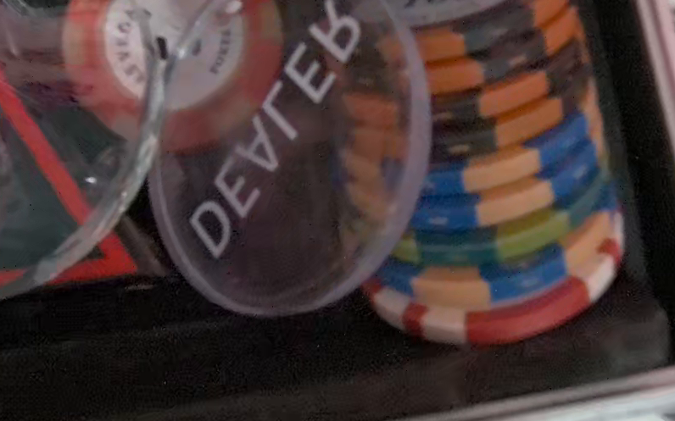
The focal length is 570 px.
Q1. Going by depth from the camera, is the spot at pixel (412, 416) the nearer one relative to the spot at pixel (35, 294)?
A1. Yes

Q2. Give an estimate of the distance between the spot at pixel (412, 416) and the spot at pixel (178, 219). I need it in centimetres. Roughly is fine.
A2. It's about 4cm.

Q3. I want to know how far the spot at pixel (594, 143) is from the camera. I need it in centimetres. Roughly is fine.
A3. It's about 7cm away.

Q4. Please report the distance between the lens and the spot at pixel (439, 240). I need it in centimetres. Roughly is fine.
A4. About 7cm.

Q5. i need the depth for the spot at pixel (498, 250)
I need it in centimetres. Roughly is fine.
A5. 7cm from the camera.

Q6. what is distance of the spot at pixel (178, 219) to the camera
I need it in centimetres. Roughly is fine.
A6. Its depth is about 8cm.

